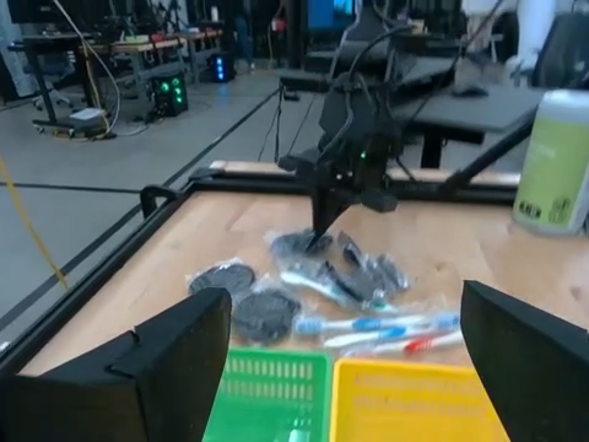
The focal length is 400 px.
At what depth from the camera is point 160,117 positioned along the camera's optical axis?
4.90 metres

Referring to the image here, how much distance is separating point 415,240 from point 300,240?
0.19m

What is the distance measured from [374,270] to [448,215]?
247 mm

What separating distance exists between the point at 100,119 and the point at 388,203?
4.48 metres

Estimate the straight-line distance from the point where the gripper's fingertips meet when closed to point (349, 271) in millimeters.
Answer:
453

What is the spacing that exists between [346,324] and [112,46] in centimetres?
498.3

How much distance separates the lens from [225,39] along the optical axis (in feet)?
19.36

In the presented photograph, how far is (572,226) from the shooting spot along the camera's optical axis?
2.055 ft

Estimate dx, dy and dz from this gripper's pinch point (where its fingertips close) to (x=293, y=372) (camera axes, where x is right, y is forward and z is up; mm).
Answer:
(-14, 253, -119)

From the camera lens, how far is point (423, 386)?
34.0cm

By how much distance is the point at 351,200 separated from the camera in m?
0.54

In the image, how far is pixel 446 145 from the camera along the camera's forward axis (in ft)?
3.73

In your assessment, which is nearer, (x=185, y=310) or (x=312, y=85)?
(x=185, y=310)

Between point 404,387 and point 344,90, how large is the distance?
0.32 metres

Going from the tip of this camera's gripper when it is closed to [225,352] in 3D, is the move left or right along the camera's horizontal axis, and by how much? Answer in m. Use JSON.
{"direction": "left", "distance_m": 0.031}

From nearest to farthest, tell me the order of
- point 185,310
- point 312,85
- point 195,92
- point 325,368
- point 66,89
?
point 185,310
point 325,368
point 312,85
point 66,89
point 195,92

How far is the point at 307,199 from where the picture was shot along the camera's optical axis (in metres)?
0.78

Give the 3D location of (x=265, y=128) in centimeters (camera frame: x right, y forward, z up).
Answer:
(-31.0, 435.6, 100.8)

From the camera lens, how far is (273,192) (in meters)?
0.81

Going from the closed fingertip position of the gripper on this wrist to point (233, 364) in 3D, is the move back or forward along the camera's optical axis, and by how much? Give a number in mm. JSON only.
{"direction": "forward", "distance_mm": 261}

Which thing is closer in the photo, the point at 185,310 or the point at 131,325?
the point at 185,310

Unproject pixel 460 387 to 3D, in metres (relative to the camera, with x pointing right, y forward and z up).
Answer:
(0.143, 0.334, -0.143)

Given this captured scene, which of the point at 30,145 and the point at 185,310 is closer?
the point at 185,310

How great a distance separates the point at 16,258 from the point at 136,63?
3224 millimetres

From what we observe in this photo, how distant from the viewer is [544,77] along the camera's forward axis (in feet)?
10.43

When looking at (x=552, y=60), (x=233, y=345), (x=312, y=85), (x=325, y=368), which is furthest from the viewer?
(x=552, y=60)

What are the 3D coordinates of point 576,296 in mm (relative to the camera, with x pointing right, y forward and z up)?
(367, 500, -98)
